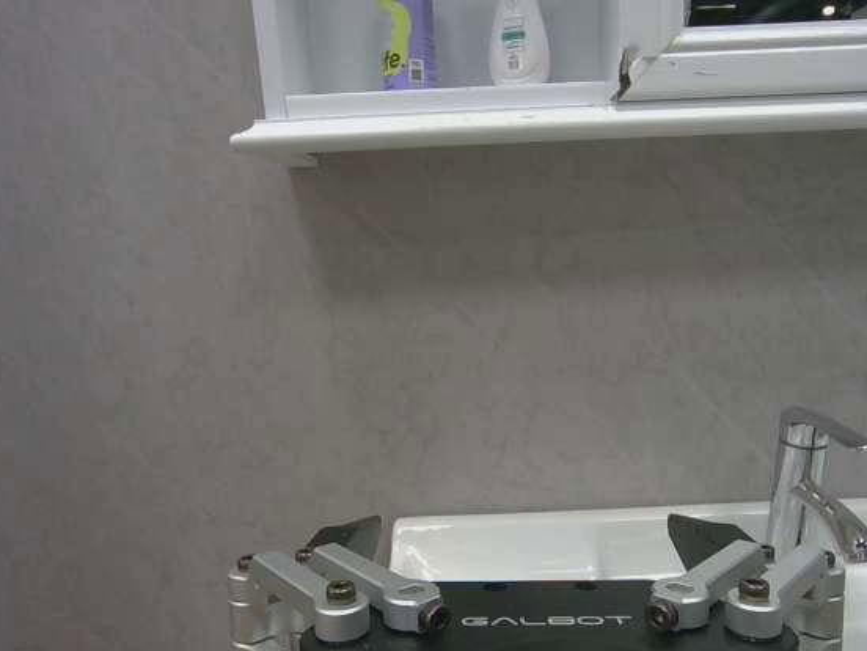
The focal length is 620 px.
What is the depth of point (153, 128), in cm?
56.8
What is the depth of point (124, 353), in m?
0.622
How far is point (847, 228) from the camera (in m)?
0.584
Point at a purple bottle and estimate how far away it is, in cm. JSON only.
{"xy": [409, 55], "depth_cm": 48.9}
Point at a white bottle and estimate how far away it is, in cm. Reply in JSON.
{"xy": [517, 51], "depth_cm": 47.5}
